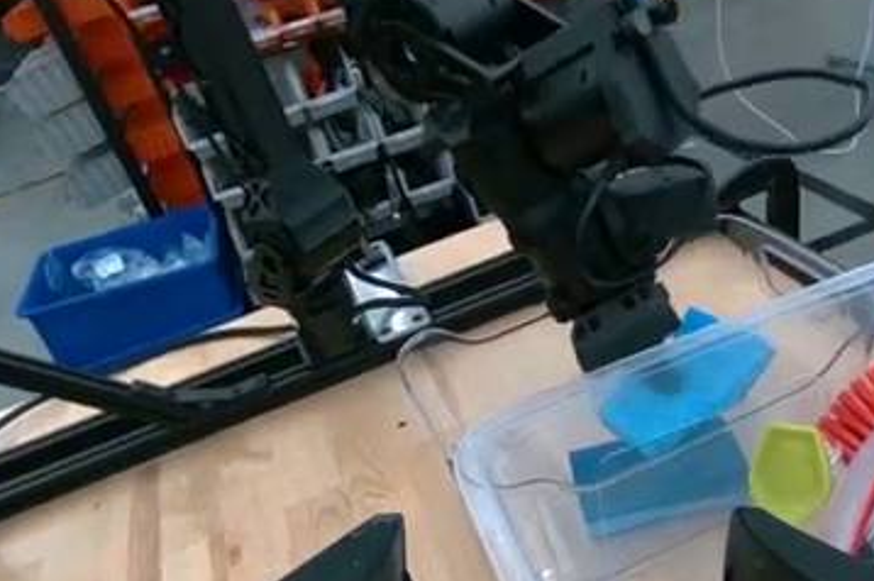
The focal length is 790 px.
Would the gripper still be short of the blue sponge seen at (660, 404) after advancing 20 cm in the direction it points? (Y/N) Y
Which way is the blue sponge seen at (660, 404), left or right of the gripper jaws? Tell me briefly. Going by the photo, right.
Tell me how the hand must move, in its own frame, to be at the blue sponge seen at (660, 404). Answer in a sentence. Shift 7.7 cm right, 8.0 cm down and 27.1 cm forward.
